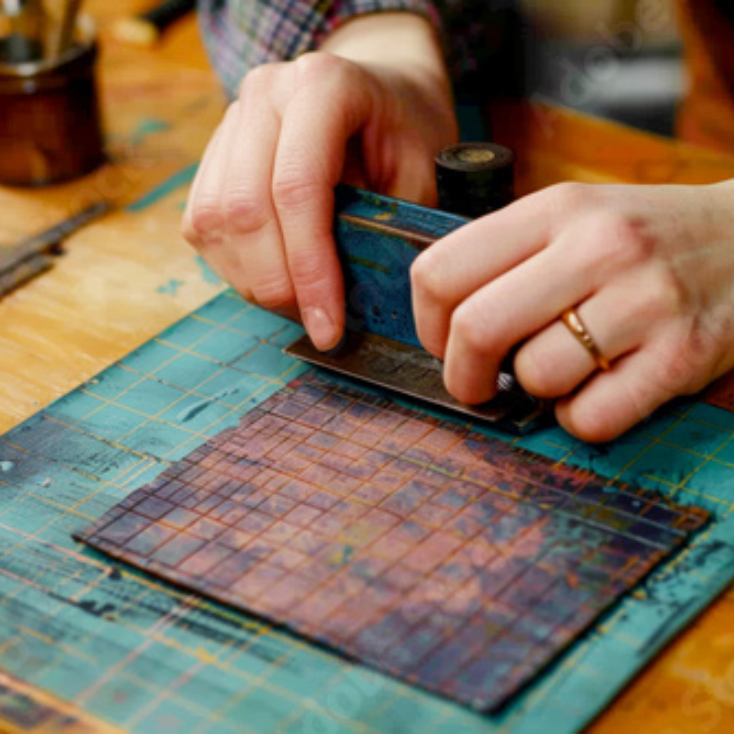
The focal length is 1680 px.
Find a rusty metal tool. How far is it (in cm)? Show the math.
Position in the image: (390, 291)
Endpoints: (403, 394), (445, 150)
Apparent size = √((445 − 403)² + (394 − 150)²) = 248 px
Actual size ≈ 8.0 cm
Distance = focal length × actual size ÷ apparent size = 1680 × 8.0 ÷ 248 = 54.2 cm
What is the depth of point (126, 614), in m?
0.474
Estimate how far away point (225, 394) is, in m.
0.556
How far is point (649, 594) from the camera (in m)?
0.469
